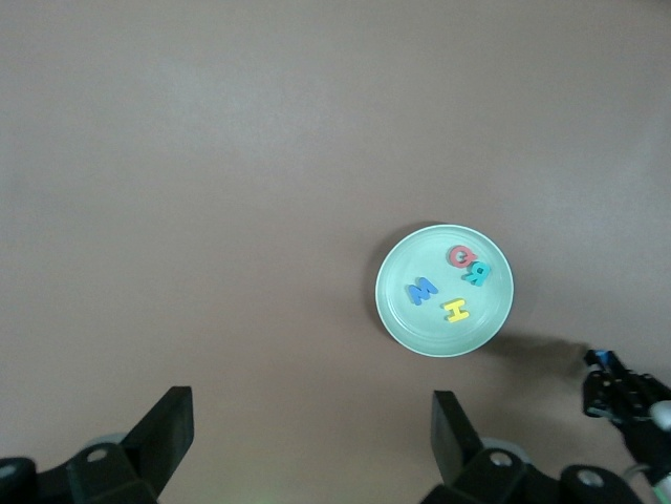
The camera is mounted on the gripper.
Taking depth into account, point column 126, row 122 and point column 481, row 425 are 71.9 centimeters apart.
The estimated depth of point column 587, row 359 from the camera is 57.4 centimeters.
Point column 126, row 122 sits 58.8 centimeters from the camera.
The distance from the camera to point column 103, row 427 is 67.9 centimeters.
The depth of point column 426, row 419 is 65.6 centimeters.
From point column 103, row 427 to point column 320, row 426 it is 36.7 centimeters.
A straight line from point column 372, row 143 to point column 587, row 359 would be 43.5 centimeters long.
